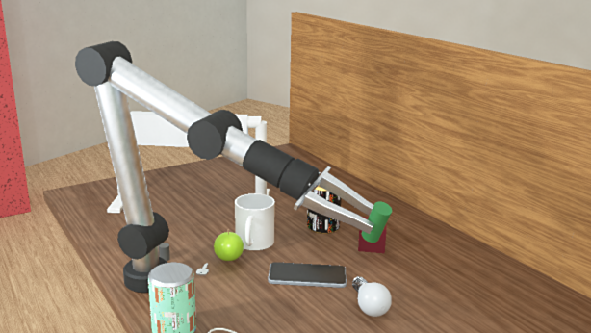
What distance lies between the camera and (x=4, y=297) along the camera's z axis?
2440 mm

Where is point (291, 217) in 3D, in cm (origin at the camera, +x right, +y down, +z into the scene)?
(-1.1, 12.0, 145.3)

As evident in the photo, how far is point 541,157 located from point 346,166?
617 millimetres

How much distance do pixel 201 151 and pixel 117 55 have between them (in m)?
0.23

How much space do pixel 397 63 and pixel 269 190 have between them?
441mm

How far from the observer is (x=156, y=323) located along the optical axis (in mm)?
1000

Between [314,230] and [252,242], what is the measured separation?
0.526 feet

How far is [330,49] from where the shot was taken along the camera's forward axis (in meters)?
1.69

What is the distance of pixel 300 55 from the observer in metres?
1.82

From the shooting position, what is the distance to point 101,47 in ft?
3.34

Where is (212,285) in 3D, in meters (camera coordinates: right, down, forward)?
(-0.158, 0.225, 1.172)

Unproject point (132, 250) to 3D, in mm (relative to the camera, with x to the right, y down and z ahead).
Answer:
(-296, 153, 1116)

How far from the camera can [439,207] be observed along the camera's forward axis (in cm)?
145.6

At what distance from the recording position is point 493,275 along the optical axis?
1236 mm

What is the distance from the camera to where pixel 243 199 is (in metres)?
1.34

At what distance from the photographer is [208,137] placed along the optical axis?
38.44 inches

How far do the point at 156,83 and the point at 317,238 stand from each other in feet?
1.75
